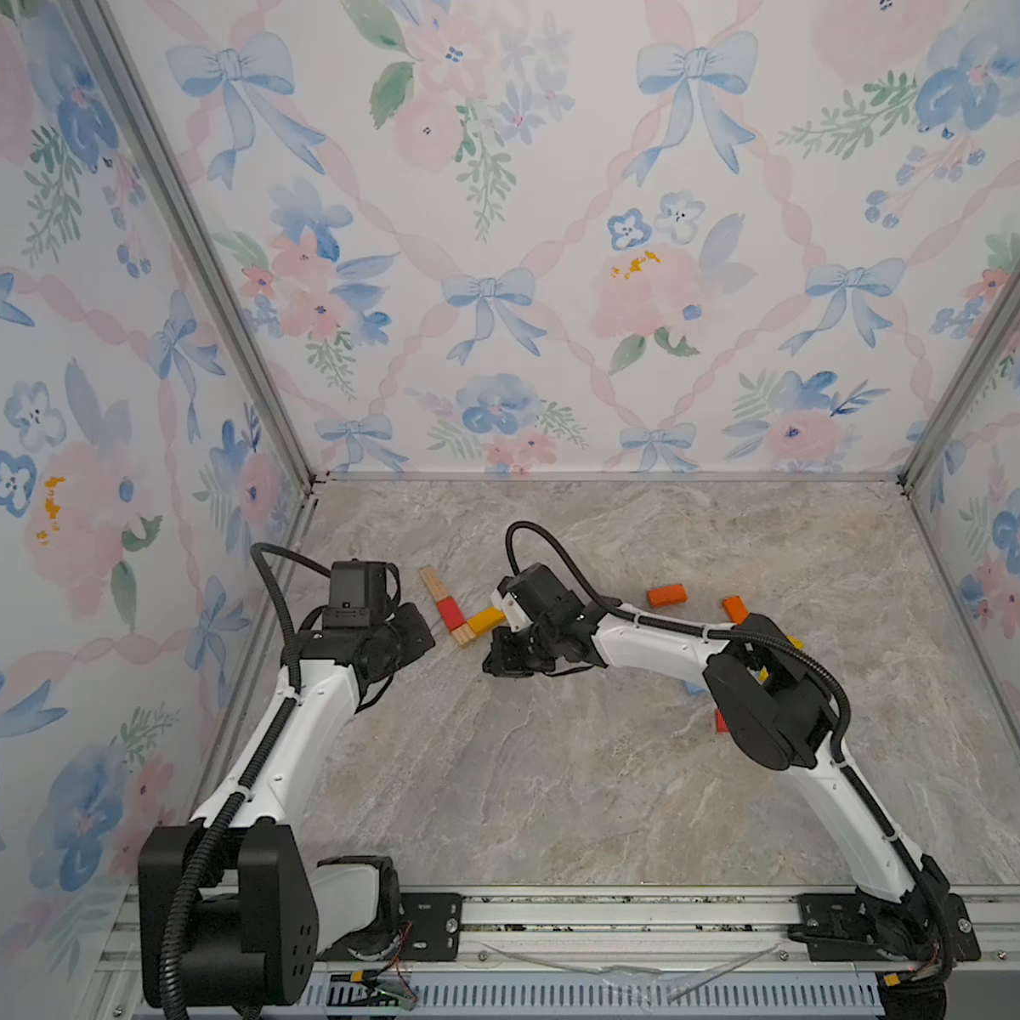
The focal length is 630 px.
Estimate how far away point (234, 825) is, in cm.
42.6
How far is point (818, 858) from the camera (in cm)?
81.3
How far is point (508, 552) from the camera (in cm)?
90.8
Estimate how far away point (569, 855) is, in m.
0.814
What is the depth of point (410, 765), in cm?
88.5
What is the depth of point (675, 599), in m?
1.050
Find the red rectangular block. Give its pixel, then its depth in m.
(450, 614), 1.035 m
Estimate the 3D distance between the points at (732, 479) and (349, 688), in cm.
88.3
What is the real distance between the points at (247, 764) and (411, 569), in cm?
62.9
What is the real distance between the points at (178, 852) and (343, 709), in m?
0.175
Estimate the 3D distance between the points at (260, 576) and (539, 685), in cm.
46.8
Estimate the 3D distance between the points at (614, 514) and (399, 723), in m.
0.524
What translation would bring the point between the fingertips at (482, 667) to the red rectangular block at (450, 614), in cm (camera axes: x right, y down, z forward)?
-6.1, -7.4, 6.8
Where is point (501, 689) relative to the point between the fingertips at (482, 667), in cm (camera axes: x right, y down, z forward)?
3.1, 3.1, -1.1
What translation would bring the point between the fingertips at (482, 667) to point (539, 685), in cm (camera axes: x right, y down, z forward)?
8.7, 2.6, -0.6
